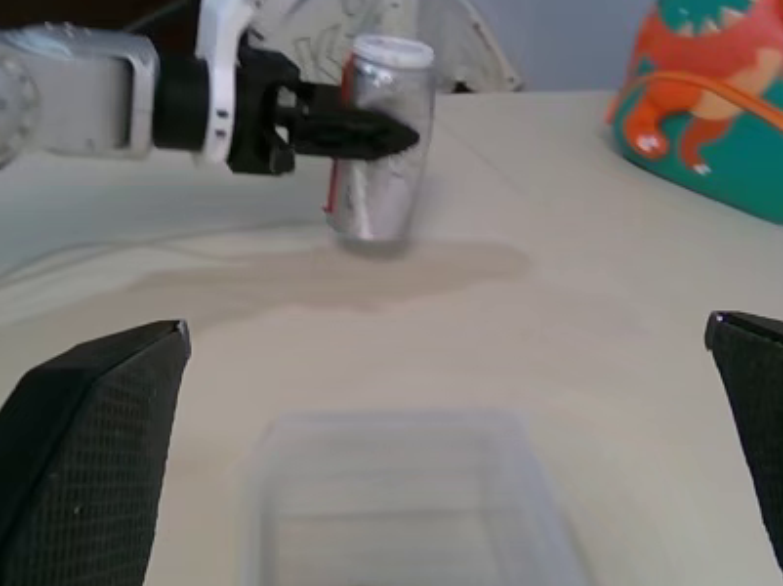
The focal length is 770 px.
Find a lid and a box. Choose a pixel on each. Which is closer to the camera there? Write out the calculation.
Lid: at (379, 49), depth ≈ 42.4 cm
Box: at (428, 508), depth ≈ 30.4 cm
Compare the depths: 30.4 < 42.4
Answer: box
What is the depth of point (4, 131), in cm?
33.8
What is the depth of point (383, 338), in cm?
40.3
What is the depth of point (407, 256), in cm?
48.3
